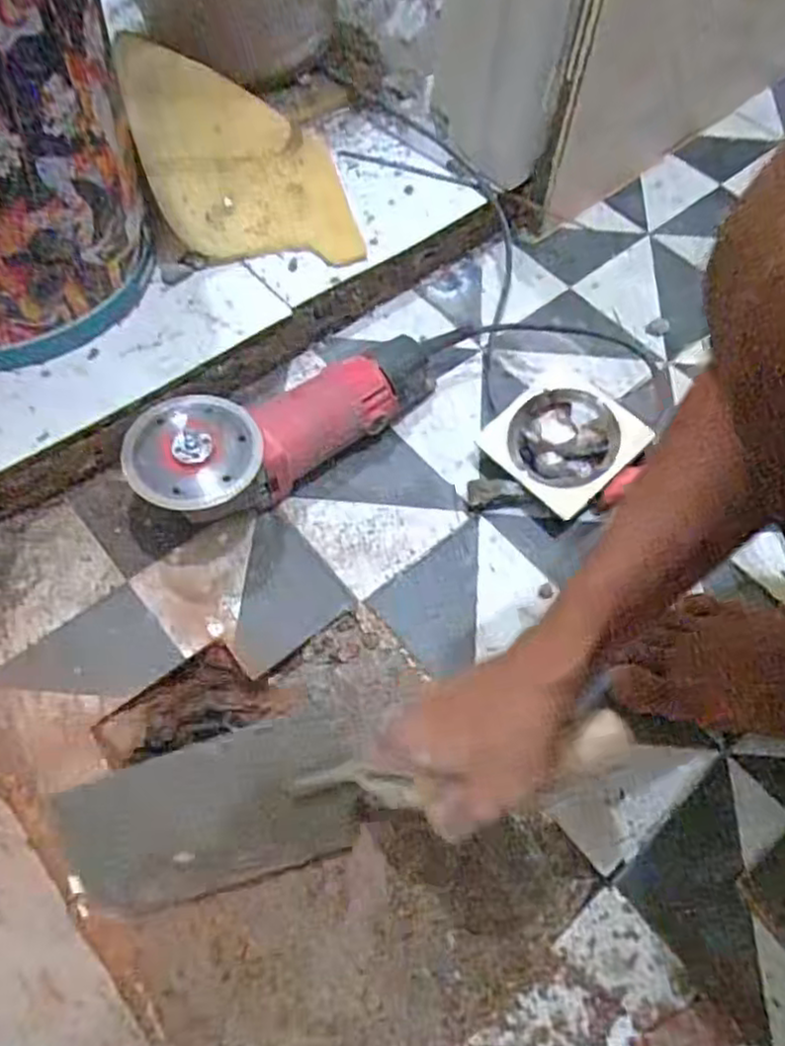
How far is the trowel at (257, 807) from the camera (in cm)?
45.4
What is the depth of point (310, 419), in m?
0.521
